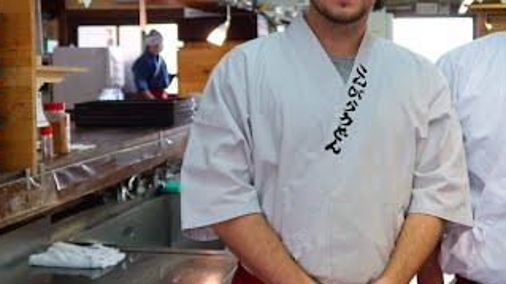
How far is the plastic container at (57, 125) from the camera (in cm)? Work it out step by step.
Edge pixels: (54, 101), (66, 154)
Real span ≈ 17.8 cm
Apparent span = √((66 - 54)² + (154 - 101)²) = 54 px
Focal length ≈ 670 px
Depth = focal length · real span / apparent span = 670 · 17.8 / 54 = 220.9 cm
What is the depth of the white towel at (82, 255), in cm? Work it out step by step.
Edge pixels: (32, 254), (124, 259)
Real span ≈ 31.2 cm
Apparent span = √((124 - 32)² + (259 - 254)²) = 92 px
Depth = focal length · real span / apparent span = 670 · 31.2 / 92 = 227.2 cm
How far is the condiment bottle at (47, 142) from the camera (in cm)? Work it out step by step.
Edge pixels: (45, 125), (47, 159)
Real span ≈ 10.5 cm
Apparent span = √((47 - 45)² + (159 - 125)²) = 34 px
Depth = focal length · real span / apparent span = 670 · 10.5 / 34 = 206.9 cm
